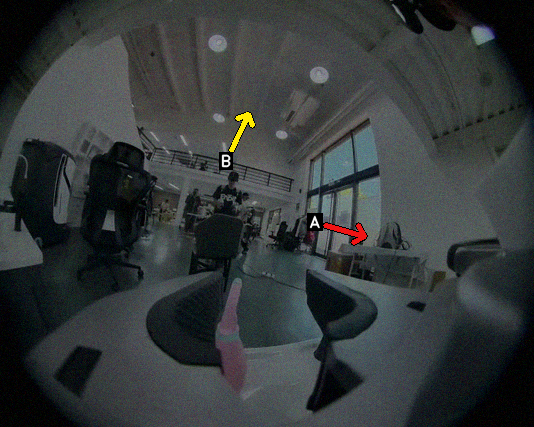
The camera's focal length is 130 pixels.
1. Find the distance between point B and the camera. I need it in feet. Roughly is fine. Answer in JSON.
{"answer_ft": 17}
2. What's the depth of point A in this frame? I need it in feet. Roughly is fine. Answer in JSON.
{"answer_ft": 9}
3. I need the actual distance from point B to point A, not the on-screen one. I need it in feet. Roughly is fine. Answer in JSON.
{"answer_ft": 23}
